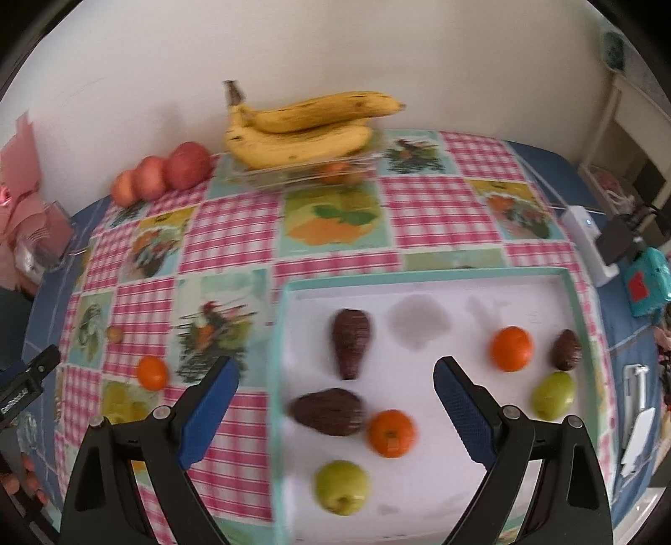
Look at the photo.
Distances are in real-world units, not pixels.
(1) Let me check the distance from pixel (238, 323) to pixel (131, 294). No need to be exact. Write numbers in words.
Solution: seven inches
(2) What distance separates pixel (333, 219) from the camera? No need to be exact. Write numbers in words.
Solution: eleven inches
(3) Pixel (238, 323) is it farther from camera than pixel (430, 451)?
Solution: yes
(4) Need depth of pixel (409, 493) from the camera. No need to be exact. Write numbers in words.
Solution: six inches
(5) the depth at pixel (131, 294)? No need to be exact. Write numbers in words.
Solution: ten inches
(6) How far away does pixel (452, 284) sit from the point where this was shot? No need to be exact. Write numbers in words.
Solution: eight inches
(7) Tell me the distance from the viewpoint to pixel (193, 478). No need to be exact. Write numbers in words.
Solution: six inches
